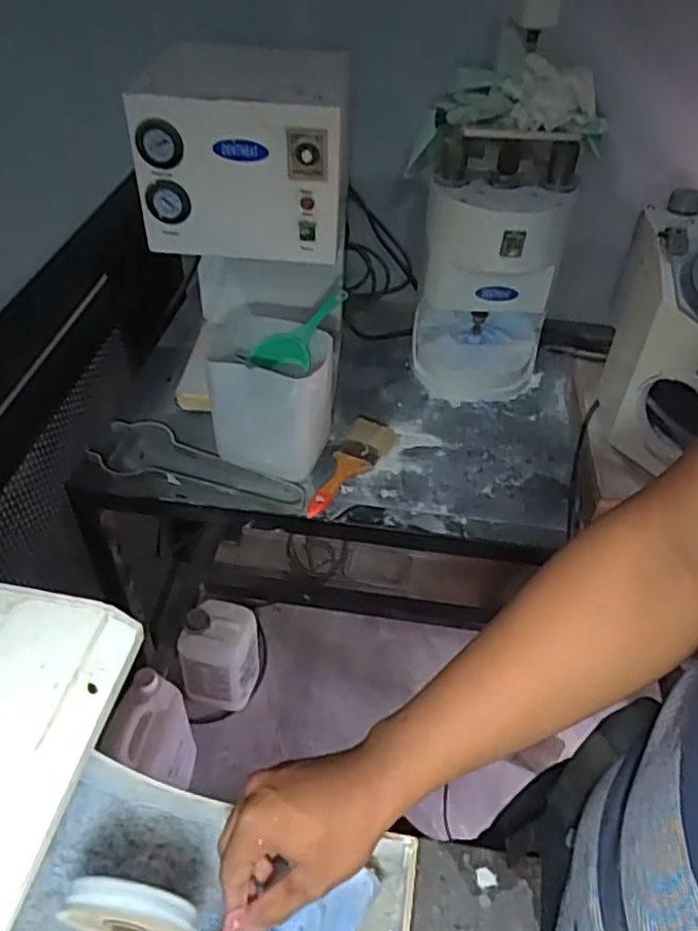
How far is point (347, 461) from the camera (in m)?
0.95
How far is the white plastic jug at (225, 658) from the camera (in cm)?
142.8
